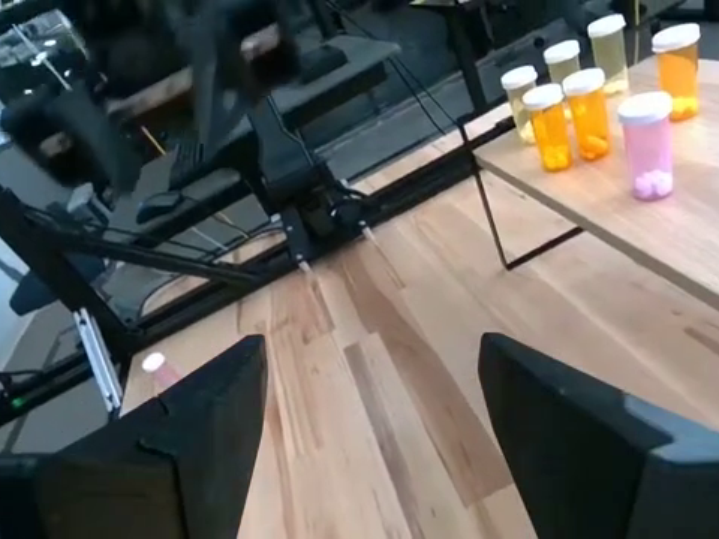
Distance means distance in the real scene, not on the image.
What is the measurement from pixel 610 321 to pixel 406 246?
0.940 ft

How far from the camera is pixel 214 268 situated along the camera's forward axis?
70.6cm

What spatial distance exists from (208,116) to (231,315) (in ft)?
1.571

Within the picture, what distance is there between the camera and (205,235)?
1.005 m

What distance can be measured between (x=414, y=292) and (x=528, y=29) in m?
3.634

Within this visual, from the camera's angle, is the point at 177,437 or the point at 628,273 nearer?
the point at 177,437

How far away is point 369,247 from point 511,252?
0.688ft

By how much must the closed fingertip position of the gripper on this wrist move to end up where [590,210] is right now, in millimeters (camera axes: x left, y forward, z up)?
(-148, 221, 58)

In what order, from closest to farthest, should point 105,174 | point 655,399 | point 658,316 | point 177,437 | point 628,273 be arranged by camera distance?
point 177,437 < point 105,174 < point 655,399 < point 658,316 < point 628,273

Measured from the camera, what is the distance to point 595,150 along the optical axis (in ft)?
1.220

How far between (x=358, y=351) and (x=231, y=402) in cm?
47.0

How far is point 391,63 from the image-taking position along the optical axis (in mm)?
1028

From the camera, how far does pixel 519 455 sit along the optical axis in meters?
0.090

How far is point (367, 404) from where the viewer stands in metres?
0.473

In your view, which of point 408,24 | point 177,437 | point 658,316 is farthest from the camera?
point 408,24

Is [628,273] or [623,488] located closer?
[623,488]

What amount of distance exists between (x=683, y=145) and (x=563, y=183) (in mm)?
79

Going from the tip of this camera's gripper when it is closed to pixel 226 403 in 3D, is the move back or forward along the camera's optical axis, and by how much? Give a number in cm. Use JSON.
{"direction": "back", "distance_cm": 3.5}

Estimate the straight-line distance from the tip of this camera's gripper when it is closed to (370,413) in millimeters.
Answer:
373

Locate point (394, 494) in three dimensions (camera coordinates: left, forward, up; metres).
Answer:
(-0.028, 0.389, -0.180)

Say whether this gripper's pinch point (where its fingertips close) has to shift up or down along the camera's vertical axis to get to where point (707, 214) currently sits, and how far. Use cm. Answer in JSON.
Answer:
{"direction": "up", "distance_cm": 5.0}

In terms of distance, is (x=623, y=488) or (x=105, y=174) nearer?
(x=623, y=488)

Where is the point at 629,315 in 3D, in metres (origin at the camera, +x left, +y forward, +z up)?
(-0.236, 0.436, -0.040)

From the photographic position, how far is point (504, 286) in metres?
0.528

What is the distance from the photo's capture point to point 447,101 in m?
3.440

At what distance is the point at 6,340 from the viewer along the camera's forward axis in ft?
9.189

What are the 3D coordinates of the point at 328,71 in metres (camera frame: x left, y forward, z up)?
(0.067, 1.044, 0.427)
